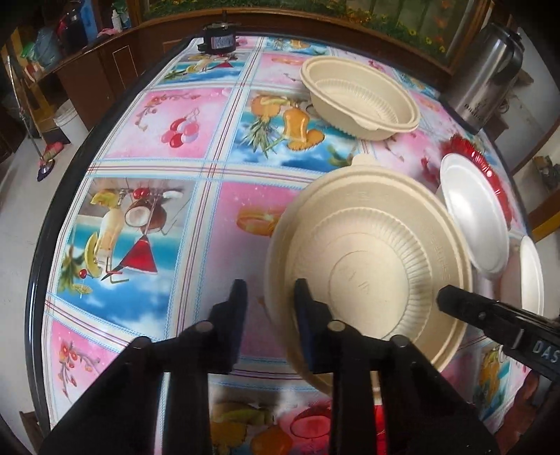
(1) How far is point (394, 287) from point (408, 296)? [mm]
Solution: 17 mm
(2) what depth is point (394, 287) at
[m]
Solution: 0.140 m
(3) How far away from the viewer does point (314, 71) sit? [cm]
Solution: 20.1 cm
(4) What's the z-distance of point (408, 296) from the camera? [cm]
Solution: 13.6 cm
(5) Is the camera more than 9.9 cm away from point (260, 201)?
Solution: yes
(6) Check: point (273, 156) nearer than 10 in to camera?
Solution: yes
